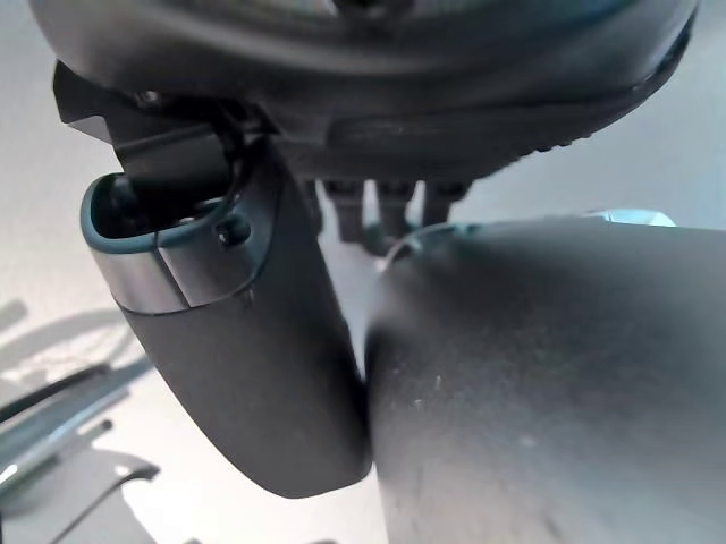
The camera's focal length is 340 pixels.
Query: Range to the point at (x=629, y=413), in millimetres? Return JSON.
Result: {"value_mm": 41}
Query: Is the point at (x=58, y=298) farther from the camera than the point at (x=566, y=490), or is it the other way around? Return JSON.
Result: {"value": "point at (x=58, y=298)"}
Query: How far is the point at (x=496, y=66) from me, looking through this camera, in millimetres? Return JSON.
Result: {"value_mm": 47}
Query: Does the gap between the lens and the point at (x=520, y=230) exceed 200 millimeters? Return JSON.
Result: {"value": false}
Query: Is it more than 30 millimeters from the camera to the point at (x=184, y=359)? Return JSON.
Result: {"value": true}
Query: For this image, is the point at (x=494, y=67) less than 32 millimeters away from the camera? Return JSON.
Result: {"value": false}
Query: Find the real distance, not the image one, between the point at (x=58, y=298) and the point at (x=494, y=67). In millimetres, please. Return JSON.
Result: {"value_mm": 806}
